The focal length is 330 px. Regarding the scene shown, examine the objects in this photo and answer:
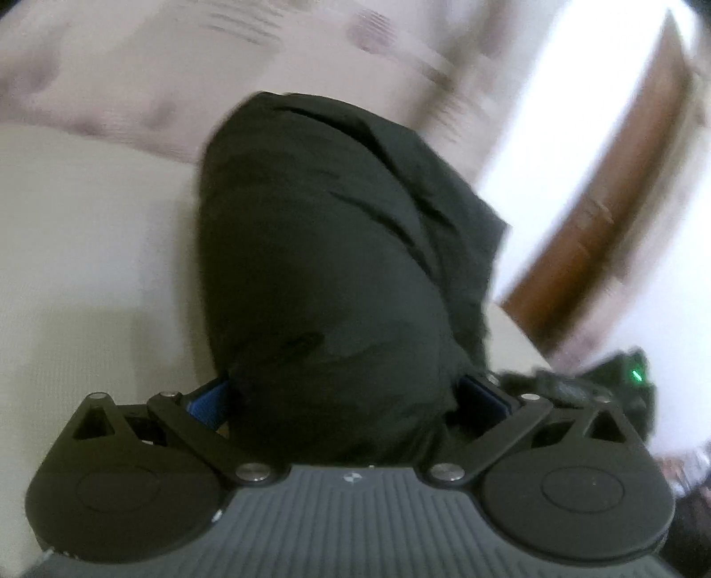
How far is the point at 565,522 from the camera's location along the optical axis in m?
0.038

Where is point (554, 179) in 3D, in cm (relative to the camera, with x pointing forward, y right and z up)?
(79.5, 59.1, 35.4)

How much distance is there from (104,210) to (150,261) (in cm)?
9.0

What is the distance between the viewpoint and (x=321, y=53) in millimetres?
413

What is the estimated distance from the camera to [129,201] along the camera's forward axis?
0.925 feet

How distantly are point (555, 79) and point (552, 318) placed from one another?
96.3cm

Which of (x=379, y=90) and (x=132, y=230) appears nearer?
(x=132, y=230)

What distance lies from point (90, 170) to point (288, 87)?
1.057ft

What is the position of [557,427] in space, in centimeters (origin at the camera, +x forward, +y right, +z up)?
(7.6, 5.8, -3.6)

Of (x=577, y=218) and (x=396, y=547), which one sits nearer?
(x=396, y=547)

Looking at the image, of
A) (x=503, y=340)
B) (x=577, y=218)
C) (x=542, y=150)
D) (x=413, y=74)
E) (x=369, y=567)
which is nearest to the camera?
(x=369, y=567)

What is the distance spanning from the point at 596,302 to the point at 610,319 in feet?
0.686

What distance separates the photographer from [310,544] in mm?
41

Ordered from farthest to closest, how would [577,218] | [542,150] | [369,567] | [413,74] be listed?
[577,218] → [542,150] → [413,74] → [369,567]

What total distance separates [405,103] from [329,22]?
0.211 metres

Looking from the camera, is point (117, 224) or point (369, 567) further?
point (117, 224)

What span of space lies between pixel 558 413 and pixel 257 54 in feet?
1.763

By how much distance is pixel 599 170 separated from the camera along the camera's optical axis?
82.9 centimetres

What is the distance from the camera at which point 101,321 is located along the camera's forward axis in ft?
0.574

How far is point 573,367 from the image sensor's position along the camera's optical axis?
1.269 meters

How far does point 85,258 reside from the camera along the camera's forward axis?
19.8cm

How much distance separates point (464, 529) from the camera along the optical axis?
0.141 feet

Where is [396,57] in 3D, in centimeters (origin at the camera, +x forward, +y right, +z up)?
(45.6, 7.2, 42.1)
